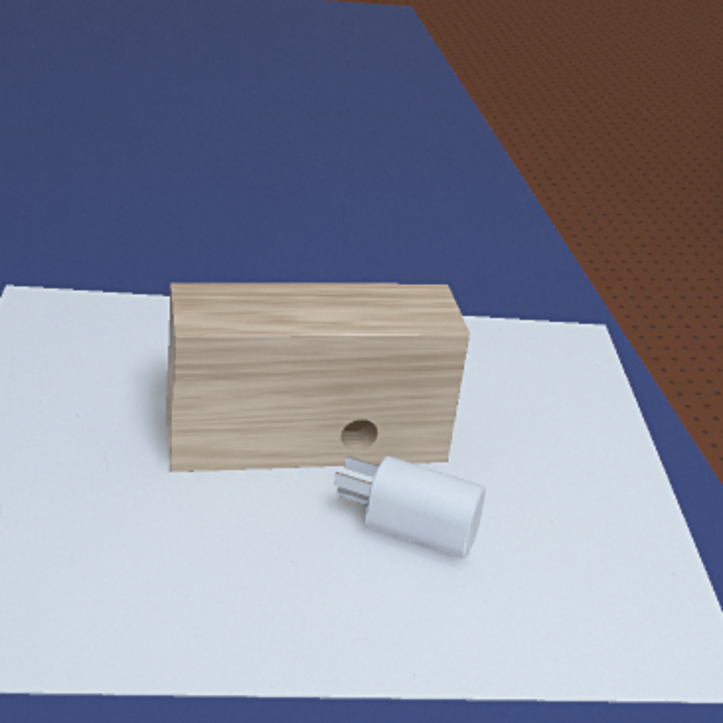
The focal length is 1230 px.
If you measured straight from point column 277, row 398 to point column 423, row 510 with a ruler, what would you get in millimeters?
84
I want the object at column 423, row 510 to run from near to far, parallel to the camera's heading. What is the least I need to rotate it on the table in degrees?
73
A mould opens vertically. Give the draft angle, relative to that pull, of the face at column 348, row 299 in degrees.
90
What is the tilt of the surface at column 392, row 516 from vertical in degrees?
1
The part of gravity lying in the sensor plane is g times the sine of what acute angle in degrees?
57
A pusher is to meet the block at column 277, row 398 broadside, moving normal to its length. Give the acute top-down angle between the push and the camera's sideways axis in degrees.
76
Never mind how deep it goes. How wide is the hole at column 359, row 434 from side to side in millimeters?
17
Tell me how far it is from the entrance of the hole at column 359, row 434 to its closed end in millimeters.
15
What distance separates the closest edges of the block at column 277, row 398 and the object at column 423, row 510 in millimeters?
23
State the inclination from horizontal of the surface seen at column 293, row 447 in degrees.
90
